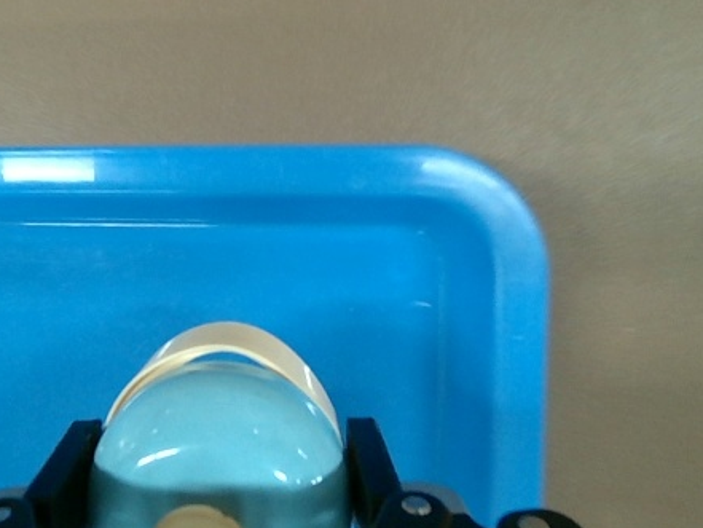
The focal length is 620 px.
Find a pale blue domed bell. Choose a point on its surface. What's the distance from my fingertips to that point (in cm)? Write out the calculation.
Where the fingertips would meet: at (222, 444), depth ≈ 16.4 cm
Pale blue domed bell: at (220, 506), depth ≈ 11.9 cm
Ahead = object depth − fingertip depth = 11.9 − 16.4 = -4.5 cm
Right of the fingertips ≈ 0.3 cm
Down from the fingertips ≈ -0.4 cm
Distance = √(ahead² + right² + down²) = √((-4.5)² + 0.3² + (-0.4)²) = 4.5 cm
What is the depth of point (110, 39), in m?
0.21
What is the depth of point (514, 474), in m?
0.17
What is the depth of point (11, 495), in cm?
11.7
